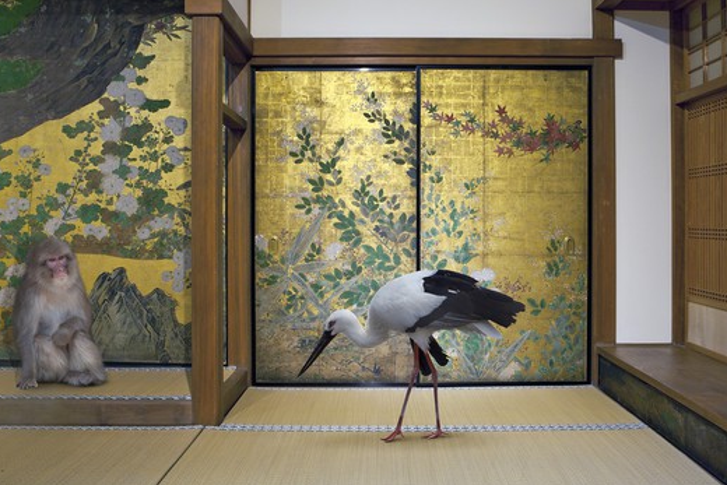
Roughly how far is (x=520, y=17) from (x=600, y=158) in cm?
96

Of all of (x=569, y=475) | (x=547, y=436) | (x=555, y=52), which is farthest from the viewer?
(x=555, y=52)

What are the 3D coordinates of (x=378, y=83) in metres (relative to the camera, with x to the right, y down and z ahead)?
(0.09, -0.94, 4.40)

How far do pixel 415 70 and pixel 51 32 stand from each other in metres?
2.12

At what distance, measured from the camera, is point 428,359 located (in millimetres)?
3291

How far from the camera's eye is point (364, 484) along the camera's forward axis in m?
2.75

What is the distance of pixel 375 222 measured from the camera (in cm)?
443

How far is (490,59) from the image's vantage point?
4363 millimetres

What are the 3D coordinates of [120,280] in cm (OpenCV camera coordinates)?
(-141, 22, 443)

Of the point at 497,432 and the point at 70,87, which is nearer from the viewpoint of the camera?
the point at 497,432

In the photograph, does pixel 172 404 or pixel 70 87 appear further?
pixel 70 87

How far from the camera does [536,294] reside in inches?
173

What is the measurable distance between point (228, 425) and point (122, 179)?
1.68 meters

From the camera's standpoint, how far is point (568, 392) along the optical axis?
13.7ft

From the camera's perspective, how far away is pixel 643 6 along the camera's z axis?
430 cm

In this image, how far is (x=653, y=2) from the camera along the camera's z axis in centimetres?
428

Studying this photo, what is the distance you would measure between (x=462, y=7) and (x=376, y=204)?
1272 millimetres

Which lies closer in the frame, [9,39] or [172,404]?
[172,404]

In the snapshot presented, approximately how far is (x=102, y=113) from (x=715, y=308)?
357 cm

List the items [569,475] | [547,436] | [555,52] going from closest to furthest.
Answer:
[569,475] → [547,436] → [555,52]

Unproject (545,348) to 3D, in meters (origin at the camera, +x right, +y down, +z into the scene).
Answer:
(1.08, 0.63, 4.39)

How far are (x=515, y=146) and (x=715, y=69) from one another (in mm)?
1140

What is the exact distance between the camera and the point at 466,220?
4.38 meters
